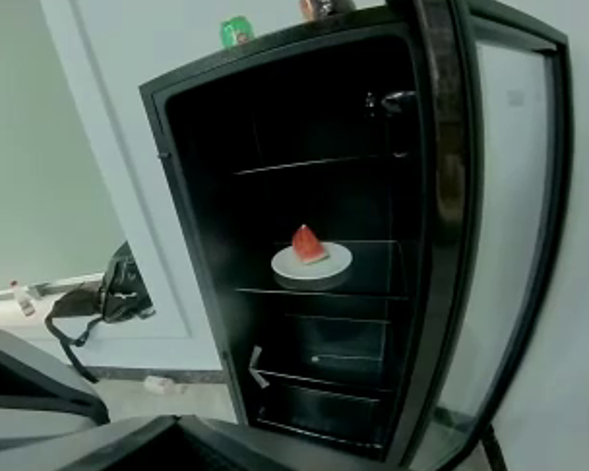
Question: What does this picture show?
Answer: It shows an open black cabinet with a slice of watermelon on a white plate inside.

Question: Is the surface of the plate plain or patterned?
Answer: Plain

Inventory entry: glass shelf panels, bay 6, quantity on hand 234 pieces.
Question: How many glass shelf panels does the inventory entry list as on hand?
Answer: The entry lists 234 pieces on hand.

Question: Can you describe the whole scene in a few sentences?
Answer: A tall black cabinet with a glass door stands open, and a white plate holding a wedge of watermelon sits on one of its shelves. A green item and another object rest on top of the cabinet. To the left, a black bag with a strap lies near a pale wall.

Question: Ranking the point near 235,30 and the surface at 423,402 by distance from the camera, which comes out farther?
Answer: The point near 235,30.

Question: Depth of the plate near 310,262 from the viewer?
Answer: 60.9 centimeters.

